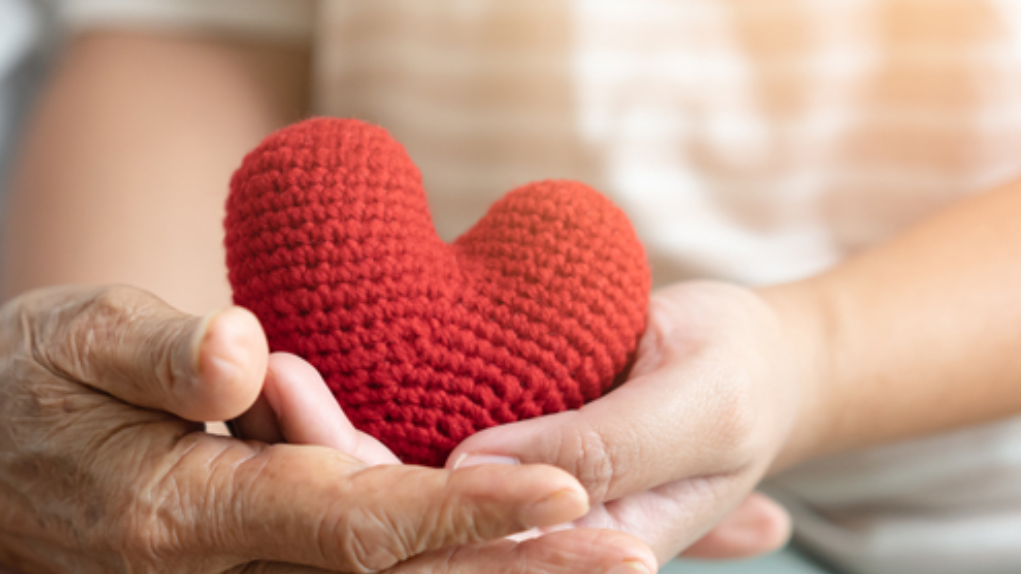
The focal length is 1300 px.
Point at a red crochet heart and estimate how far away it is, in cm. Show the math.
Pixel: (430, 292)
Endpoints: (227, 221), (632, 354)
Apparent size = sqrt((632 - 227)^2 + (354 - 221)^2) = 426 px
Real size: about 9.8 cm
Depth = focal length * real size / apparent size = 1300 * 9.8 / 426 = 29.9 cm
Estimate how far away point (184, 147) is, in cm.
44.7
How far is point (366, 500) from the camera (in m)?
0.27
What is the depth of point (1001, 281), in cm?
37.0
